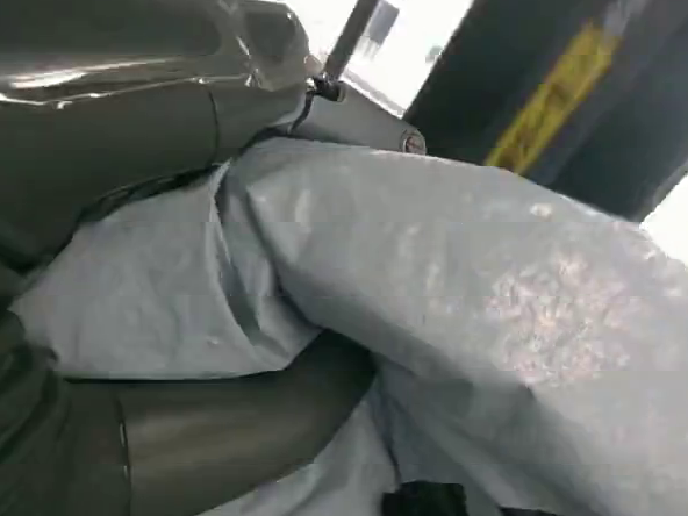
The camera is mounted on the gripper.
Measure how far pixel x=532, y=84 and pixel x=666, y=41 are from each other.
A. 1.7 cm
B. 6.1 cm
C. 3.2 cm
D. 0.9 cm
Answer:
B.
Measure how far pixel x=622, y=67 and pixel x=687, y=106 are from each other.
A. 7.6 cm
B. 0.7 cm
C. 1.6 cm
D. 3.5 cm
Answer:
D.
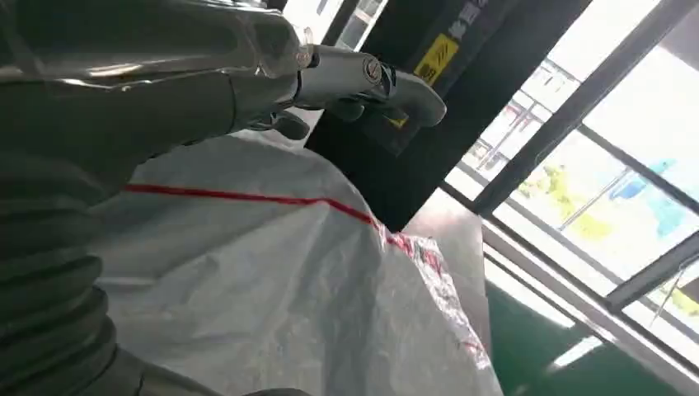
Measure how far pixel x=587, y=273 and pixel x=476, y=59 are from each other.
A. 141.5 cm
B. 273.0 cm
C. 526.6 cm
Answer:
B.
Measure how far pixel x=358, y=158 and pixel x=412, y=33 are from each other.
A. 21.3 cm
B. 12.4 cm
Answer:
B.
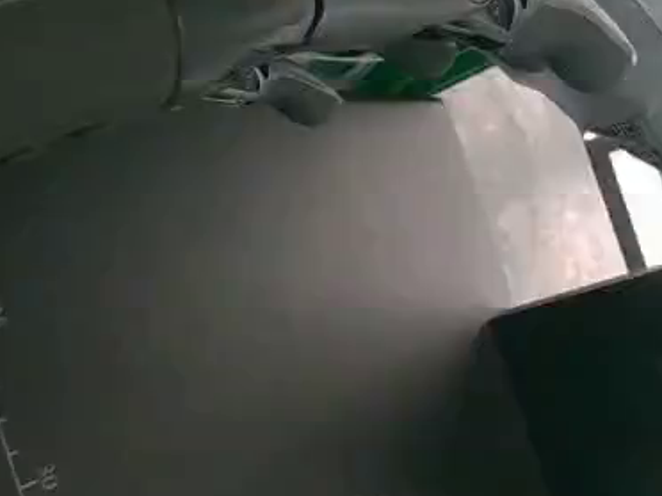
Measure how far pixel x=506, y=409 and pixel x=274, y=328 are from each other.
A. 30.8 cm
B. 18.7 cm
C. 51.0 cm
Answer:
B.
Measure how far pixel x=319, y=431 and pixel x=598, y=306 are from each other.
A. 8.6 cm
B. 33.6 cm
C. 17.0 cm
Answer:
C.
